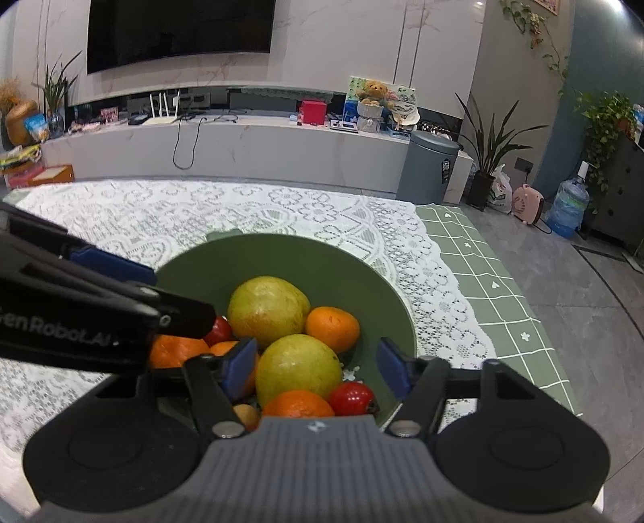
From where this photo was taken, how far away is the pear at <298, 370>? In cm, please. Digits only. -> 18.8
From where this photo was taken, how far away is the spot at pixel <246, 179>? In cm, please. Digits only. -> 154.9
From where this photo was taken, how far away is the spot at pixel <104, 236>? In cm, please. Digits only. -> 36.7
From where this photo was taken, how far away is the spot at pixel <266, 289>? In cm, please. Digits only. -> 23.9
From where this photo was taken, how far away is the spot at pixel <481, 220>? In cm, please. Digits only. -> 155.1
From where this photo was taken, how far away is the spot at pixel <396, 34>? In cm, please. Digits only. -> 125.4
